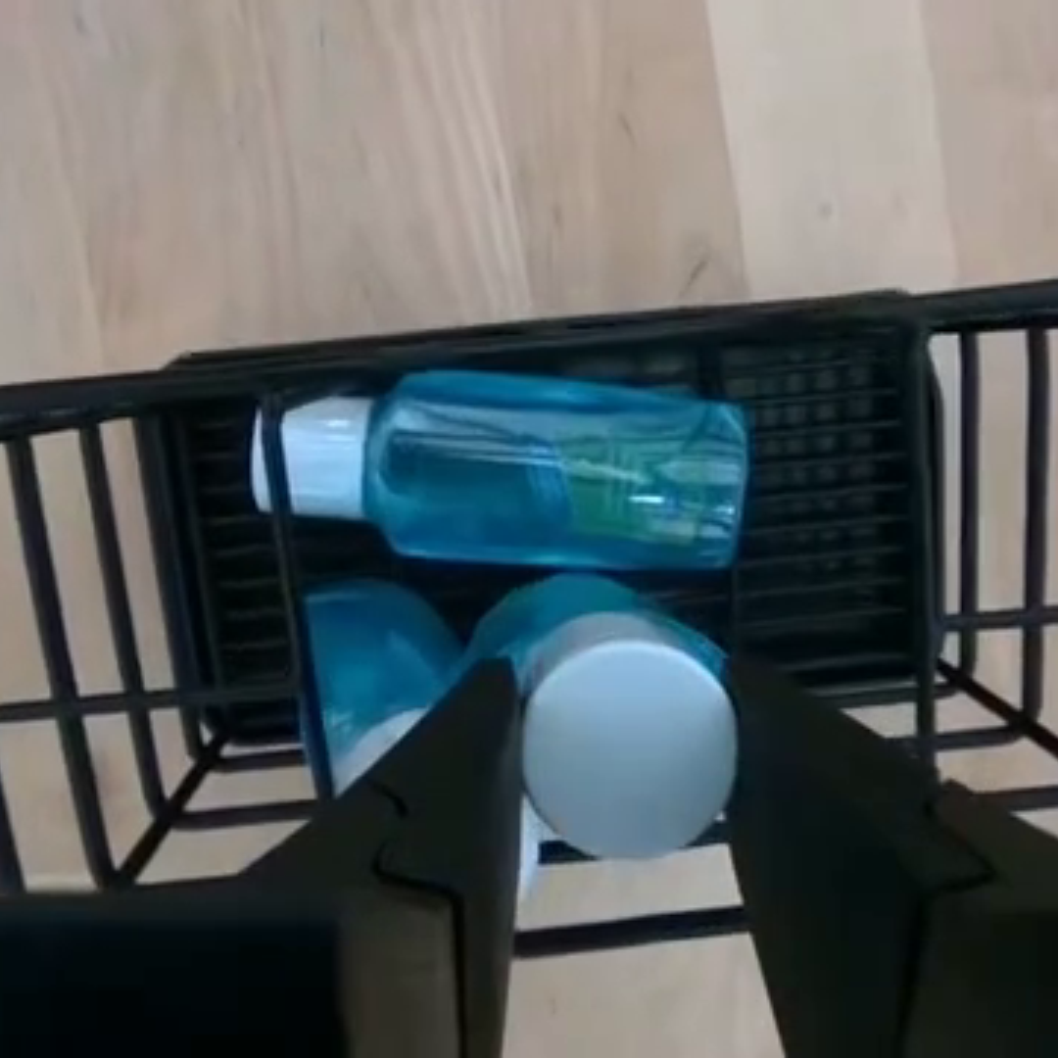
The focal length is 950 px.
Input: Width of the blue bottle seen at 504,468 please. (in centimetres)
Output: About 3.5 cm
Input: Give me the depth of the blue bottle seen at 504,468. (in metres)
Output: About 0.173 m
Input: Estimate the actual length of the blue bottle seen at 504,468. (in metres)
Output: About 0.085 m
